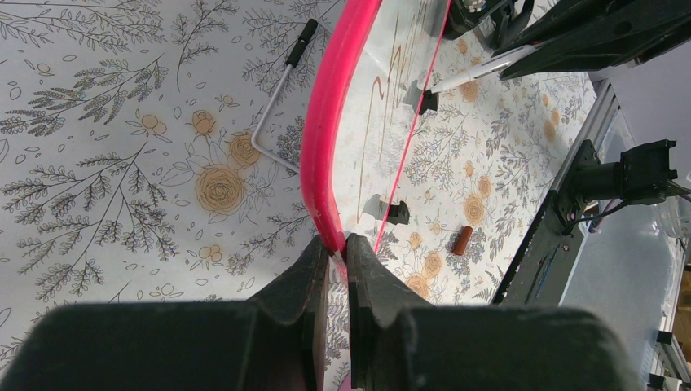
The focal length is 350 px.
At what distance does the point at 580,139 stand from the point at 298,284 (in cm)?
75.0

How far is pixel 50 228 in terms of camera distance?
0.223 m

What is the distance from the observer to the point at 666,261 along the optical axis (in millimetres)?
872

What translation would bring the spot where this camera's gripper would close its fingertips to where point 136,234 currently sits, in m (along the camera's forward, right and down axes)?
(0.099, -0.149, 0.006)

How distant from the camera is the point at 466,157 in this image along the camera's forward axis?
467mm

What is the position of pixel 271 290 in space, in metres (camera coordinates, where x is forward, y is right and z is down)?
(0.083, -0.018, 0.022)

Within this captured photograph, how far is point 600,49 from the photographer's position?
0.775 feet

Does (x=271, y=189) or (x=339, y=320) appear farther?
(x=339, y=320)

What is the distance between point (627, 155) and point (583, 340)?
0.672 metres

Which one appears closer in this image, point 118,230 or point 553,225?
point 118,230

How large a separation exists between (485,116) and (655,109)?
55.2cm

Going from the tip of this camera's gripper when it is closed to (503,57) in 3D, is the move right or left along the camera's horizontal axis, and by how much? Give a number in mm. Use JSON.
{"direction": "right", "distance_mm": 115}

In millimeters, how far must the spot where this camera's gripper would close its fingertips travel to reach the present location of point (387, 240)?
235

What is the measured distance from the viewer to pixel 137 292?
0.246 meters

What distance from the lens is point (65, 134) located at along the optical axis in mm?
231

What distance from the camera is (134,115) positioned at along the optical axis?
10.03 inches

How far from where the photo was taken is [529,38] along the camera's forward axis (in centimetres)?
24.6

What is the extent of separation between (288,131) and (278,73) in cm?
5.4

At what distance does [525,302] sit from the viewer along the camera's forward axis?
0.512m

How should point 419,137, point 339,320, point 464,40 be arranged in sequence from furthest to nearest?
point 464,40 > point 419,137 > point 339,320

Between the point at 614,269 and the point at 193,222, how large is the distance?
789mm

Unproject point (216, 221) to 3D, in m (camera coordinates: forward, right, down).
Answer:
(0.280, -0.105, 0.018)

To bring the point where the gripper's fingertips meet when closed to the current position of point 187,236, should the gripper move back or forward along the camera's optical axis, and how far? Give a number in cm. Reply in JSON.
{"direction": "forward", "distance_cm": 11.8}

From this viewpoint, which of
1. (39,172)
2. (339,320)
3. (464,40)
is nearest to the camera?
(39,172)

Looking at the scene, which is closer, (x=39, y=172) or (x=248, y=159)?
(x=39, y=172)

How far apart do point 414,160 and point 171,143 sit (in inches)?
10.15

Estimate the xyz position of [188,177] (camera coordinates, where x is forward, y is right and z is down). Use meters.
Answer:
(0.271, -0.123, -0.016)
